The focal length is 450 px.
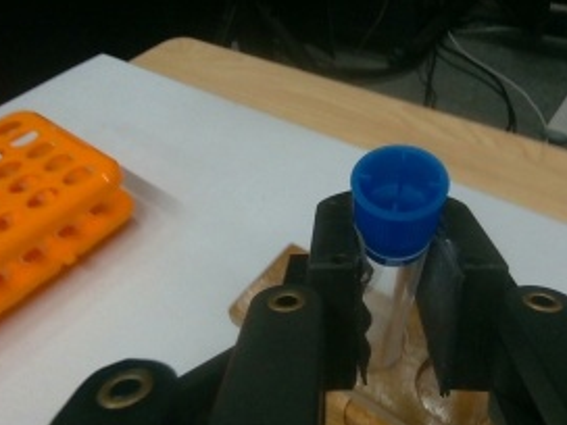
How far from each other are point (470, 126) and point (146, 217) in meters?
0.267

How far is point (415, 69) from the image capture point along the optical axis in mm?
1592

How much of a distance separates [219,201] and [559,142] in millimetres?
1227

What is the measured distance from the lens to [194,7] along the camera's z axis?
1431mm

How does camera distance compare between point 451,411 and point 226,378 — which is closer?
point 226,378

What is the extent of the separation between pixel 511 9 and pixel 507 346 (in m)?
1.804

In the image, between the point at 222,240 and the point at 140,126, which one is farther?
the point at 140,126

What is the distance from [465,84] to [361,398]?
1.574 m

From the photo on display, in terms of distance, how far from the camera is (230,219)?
309 mm

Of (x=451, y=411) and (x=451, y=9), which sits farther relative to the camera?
(x=451, y=9)

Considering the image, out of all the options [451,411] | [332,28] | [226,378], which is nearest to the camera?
[226,378]

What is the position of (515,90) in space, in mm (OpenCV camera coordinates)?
(774, -407, 1416)

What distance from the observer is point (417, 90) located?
4.934 feet

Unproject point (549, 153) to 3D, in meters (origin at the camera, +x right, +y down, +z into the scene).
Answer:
(0.209, -0.047, 0.332)

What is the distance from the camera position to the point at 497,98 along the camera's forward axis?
140.3 cm

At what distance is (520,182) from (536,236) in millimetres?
73

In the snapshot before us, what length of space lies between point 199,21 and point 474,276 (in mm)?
1541

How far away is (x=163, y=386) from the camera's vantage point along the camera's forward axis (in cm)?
5.9

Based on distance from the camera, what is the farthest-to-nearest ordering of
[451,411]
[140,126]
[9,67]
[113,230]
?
[9,67]
[140,126]
[113,230]
[451,411]

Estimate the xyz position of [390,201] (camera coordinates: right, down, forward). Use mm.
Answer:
(20, -2, 80)

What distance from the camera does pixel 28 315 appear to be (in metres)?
0.282

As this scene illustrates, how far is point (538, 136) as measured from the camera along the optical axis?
1.246 metres

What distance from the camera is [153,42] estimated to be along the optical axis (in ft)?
4.496
